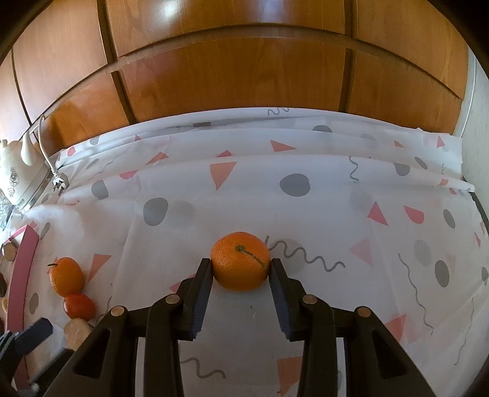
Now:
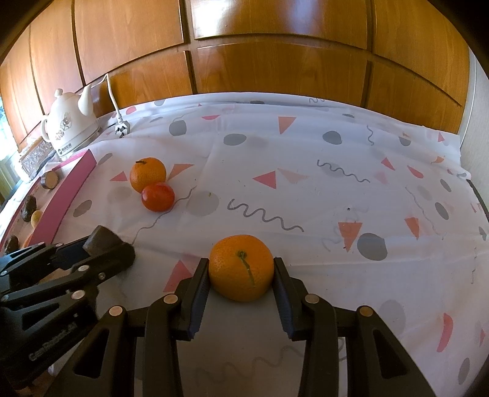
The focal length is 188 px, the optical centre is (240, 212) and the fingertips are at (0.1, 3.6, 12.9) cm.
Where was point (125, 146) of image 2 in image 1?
[57, 216]
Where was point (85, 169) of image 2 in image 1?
[30, 247]
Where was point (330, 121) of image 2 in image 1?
[291, 157]
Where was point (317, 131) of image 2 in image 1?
[272, 176]
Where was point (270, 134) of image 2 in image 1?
[201, 194]
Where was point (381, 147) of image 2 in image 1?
[370, 184]
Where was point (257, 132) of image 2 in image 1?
[183, 193]
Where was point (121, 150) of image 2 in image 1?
[55, 221]
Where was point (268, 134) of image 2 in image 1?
[198, 194]
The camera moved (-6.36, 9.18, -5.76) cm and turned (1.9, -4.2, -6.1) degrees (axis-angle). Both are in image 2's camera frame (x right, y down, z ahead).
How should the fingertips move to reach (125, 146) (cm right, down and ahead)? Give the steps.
Match in image 1: (57, 216)
Lens distortion: too large to triangulate
Depth ≈ 25.2 cm
Right of the camera ≈ -18.7 cm
Down from the camera ≈ -10.8 cm
Offset = (right, down, depth) − fingertips = (-18.7, -10.8, 25.2) − (0.1, 3.6, 12.9) = (-18.8, -14.4, 12.3) cm
Between the fingers? no
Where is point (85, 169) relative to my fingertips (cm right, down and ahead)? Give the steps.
Match in image 1: (30, 247)
Lens distortion: too large to triangulate
Depth ≈ 21.0 cm
Right of the camera ≈ -23.6 cm
Down from the camera ≈ -6.6 cm
Offset = (right, down, depth) − fingertips = (-23.6, -6.6, 21.0) − (0.1, 3.6, 12.9) = (-23.7, -10.2, 8.1) cm
Between the fingers? no
